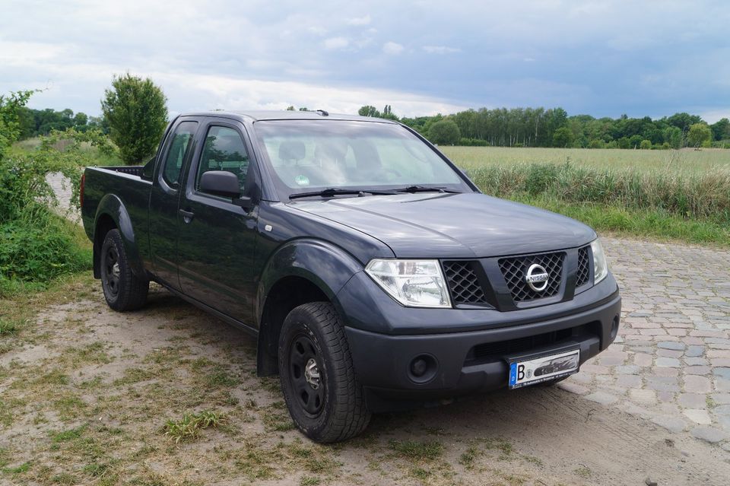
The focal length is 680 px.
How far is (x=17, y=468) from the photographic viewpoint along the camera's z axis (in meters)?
3.43

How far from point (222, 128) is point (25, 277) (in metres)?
4.00

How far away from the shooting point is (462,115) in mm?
48844

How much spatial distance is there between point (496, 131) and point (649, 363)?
1619 inches

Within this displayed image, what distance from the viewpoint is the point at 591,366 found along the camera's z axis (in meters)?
5.01

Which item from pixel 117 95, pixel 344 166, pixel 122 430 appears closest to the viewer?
pixel 122 430

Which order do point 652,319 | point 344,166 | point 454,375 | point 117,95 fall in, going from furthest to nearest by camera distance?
point 117,95, point 652,319, point 344,166, point 454,375

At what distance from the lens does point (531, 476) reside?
3.36 meters

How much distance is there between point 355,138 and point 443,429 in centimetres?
212

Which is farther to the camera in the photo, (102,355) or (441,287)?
(102,355)

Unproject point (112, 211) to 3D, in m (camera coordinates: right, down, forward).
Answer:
(-2.30, -0.28, 6.21)

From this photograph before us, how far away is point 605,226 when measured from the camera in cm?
1186

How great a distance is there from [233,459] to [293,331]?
2.38 ft

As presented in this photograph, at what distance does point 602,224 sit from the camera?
11898 mm

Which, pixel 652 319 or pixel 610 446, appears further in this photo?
pixel 652 319

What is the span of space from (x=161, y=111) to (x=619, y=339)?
74.1 feet

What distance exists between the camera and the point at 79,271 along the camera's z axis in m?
8.15

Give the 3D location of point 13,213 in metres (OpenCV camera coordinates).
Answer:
(-4.40, -0.37, 8.55)

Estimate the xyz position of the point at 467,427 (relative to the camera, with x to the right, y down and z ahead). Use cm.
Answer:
(59, 107, 397)

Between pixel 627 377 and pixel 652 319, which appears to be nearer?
pixel 627 377

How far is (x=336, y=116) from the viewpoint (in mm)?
5238

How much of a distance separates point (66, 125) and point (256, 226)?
25.6 feet

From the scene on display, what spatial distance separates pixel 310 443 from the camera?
3.72m
